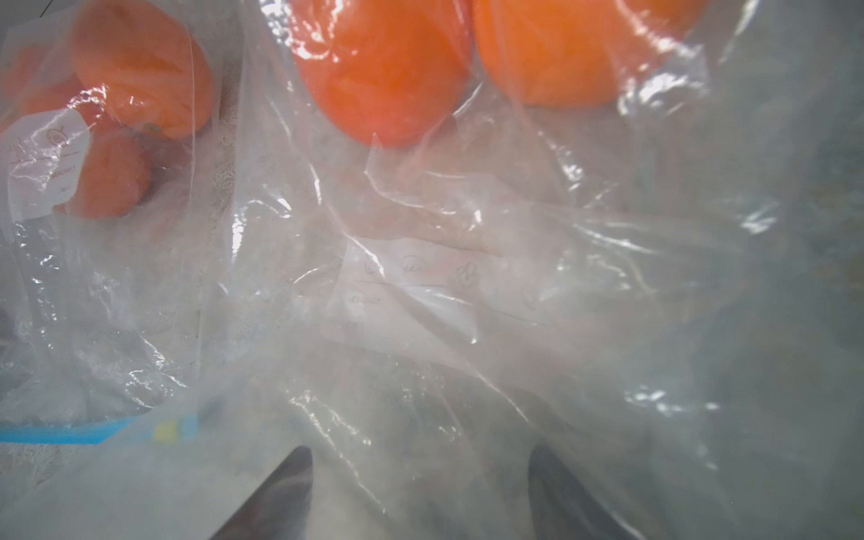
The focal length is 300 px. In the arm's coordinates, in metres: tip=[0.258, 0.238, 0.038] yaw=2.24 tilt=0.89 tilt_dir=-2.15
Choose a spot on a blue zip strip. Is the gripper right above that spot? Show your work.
Blue zip strip: at (93, 432)
Where the gripper would land: (447, 443)
Error right in the picture ≈ -0.235 m
Error up in the picture ≈ -0.005 m (measured parallel to the ground, though from here the point appears above the landing spot)
Picture right, in the arm's axes = (cos(yaw), sin(yaw)) = (cos(2.24), sin(2.24)) = (-0.620, 0.784)
Picture up, in the arm's axes = (-sin(yaw), cos(yaw)) = (-0.784, -0.620)
Move = error right × picture right + error up × picture up = -0.235 × (-0.620, 0.784) + (-0.005) × (-0.784, -0.620) = (0.150, -0.181) m
Goal = tip + move = (0.258, 0.238) + (0.150, -0.181) = (0.408, 0.057) m
Distance to move = √(0.150² + (-0.181)²) = 0.235 m
Lined up (within 0.02 m)? 0.235 ≥ 0.02, so no
